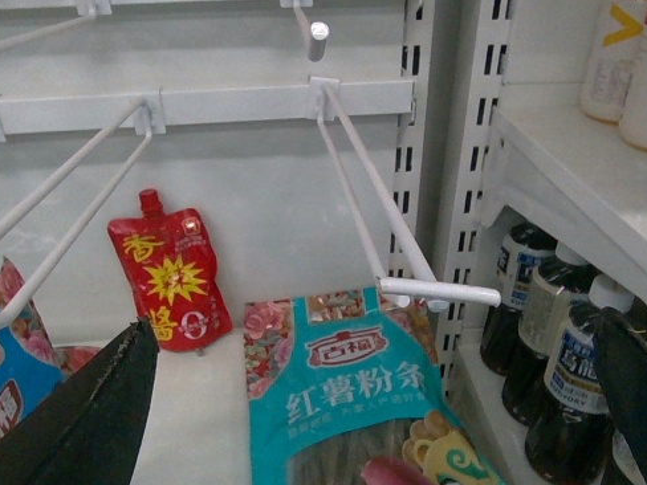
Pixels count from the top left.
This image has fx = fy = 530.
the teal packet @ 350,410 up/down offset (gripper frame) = down: 11 in
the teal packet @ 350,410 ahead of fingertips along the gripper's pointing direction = 9 in
